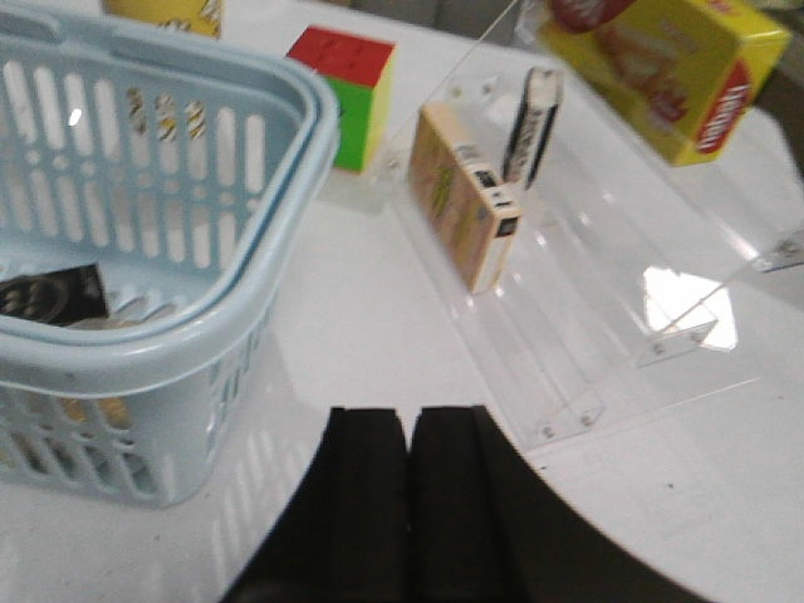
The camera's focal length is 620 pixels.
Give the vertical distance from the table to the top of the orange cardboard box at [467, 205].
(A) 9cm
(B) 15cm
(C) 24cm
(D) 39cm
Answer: (A) 9cm
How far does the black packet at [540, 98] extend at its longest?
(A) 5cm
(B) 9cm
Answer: (B) 9cm
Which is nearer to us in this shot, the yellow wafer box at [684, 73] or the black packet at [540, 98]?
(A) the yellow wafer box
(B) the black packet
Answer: (A) the yellow wafer box
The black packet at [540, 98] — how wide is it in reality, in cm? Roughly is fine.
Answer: 3cm
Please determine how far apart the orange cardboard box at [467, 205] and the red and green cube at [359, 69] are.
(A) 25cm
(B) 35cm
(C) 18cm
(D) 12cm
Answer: (C) 18cm
